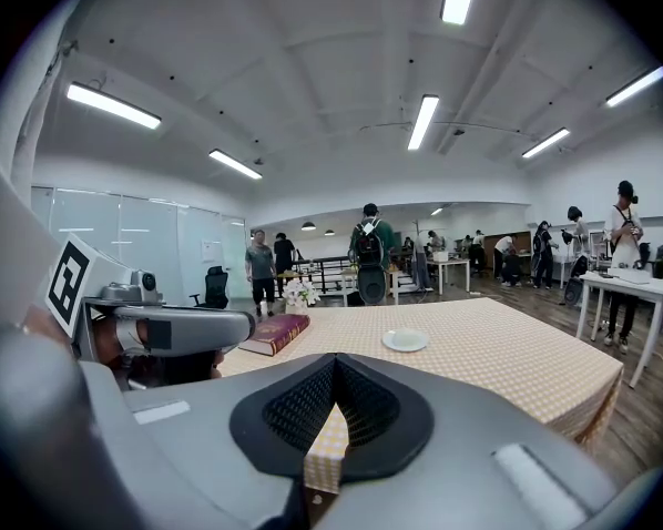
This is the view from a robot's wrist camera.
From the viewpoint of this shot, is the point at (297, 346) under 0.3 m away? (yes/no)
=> no
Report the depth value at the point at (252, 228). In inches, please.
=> Along the camera's viewing axis, the point at (252, 228) is 173.9 in out.
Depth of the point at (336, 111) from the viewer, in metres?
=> From the lens, the point at (336, 111) is about 2.336 m away.
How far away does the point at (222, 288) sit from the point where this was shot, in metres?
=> The z-distance from the camera to the point at (222, 288) is 2.754 m.
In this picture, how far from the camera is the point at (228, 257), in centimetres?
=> The distance from the camera to the point at (228, 257) is 370.3 cm.
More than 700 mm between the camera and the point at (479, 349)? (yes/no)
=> no
